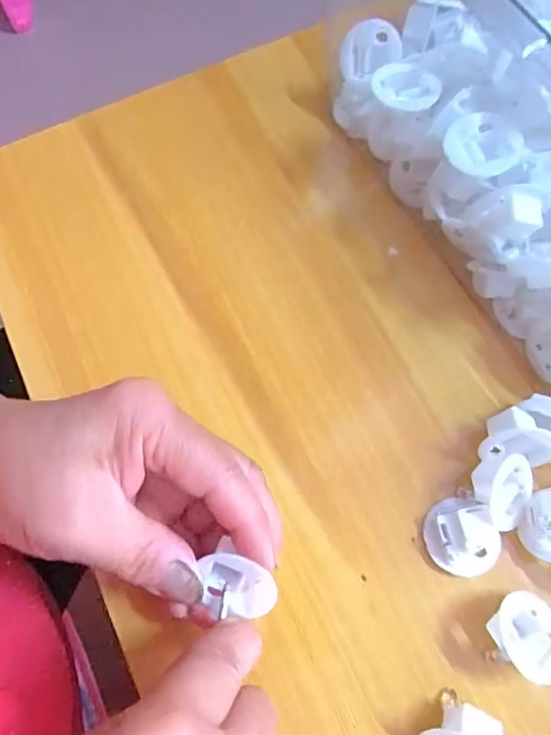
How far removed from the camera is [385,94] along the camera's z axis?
27.2 cm

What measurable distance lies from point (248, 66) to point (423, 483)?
26.1cm

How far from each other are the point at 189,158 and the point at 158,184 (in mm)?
23

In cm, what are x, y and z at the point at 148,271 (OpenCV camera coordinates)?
(-6.6, -5.0, 29.5)

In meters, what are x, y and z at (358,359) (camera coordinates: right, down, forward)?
(0.041, -0.004, 0.280)

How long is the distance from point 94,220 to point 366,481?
7.77 inches

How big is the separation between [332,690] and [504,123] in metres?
0.256

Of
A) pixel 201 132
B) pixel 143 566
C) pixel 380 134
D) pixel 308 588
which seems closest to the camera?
pixel 143 566

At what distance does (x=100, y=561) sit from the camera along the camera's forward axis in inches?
7.61

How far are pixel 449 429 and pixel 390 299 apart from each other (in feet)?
0.237

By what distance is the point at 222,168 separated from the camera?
31.9cm

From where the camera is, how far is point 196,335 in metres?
0.284

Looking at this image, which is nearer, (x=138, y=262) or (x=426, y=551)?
(x=426, y=551)

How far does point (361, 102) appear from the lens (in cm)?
31.2

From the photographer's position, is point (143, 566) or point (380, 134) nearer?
point (143, 566)

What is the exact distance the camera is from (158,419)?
8.01 inches

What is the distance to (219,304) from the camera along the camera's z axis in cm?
28.9

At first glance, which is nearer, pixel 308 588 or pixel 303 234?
pixel 308 588

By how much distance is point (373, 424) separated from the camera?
0.270m

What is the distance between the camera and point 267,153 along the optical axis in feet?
1.075

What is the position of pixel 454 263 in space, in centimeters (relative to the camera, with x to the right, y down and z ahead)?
(9.4, -5.5, 29.8)

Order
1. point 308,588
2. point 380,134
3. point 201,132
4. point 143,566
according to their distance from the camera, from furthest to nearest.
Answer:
point 201,132 > point 380,134 > point 308,588 > point 143,566

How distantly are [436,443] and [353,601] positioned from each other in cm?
8.1
